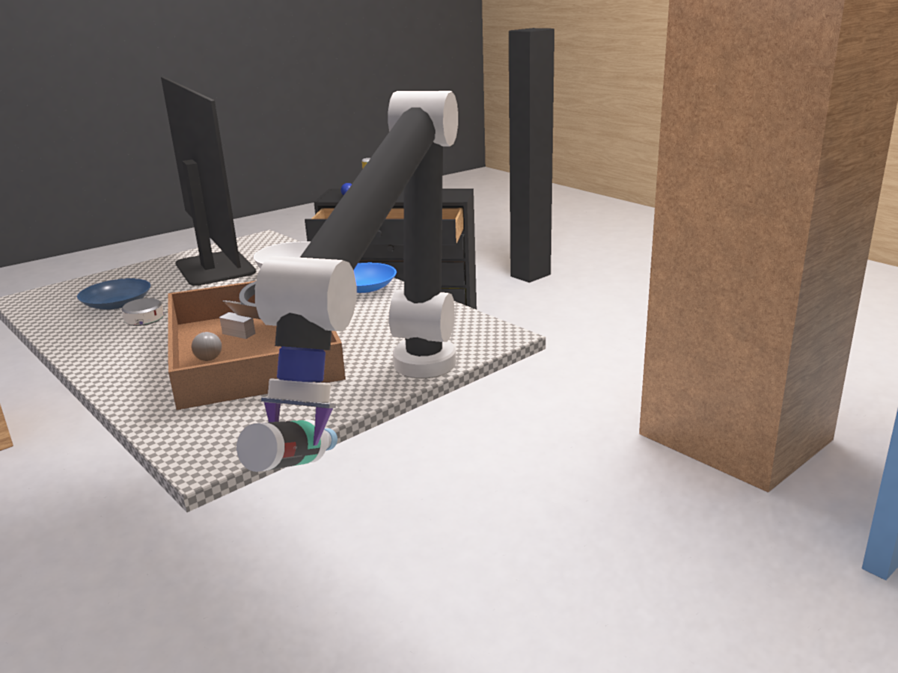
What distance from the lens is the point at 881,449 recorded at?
8.004 feet

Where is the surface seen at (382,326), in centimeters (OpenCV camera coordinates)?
(-14.0, -2.1, 167.4)

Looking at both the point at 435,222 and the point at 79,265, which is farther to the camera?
the point at 79,265

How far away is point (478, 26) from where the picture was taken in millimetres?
5801

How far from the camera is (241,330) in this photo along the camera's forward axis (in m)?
1.632

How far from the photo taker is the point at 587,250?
4281 millimetres

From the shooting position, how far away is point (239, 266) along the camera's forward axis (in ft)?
5.847

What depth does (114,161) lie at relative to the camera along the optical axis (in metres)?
4.596

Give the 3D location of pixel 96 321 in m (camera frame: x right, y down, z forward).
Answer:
(-0.787, -0.034, 1.764)

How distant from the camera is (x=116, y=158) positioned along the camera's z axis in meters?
4.599

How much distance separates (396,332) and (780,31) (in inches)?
46.89

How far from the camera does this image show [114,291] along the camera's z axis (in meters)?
1.901

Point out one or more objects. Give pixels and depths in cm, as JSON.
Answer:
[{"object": "bowl", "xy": [114, 293], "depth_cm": 189.7}]

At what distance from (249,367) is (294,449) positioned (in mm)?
476

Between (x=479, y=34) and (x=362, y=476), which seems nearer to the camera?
(x=362, y=476)

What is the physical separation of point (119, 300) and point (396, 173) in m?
0.901

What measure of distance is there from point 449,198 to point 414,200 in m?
1.770

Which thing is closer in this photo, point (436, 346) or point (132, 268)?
point (436, 346)
